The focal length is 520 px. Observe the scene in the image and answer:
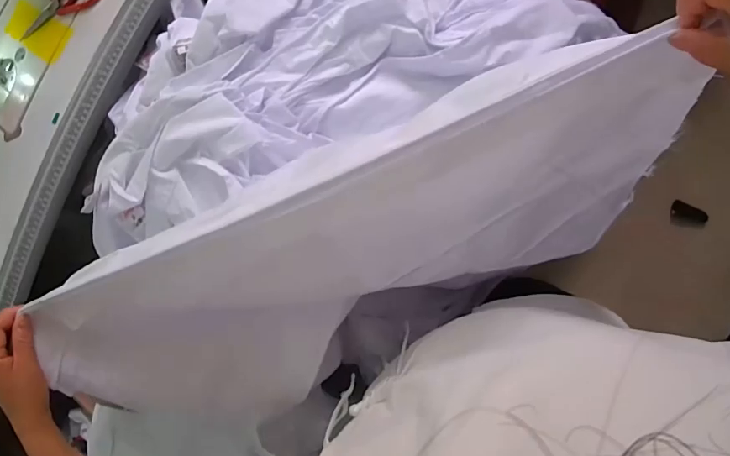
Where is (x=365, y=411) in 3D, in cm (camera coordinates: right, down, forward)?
(0.0, 15.1, 40.4)

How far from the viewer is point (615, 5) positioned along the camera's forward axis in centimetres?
87.9

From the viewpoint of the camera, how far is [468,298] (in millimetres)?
723

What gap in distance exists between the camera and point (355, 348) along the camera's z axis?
27.13 inches

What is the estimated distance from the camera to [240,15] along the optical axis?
23.59 inches

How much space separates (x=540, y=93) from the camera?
0.292 metres

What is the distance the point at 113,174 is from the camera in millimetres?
612

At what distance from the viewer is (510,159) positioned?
15.01 inches

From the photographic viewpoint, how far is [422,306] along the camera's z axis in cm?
70.4

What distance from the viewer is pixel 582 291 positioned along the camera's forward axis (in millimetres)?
1221
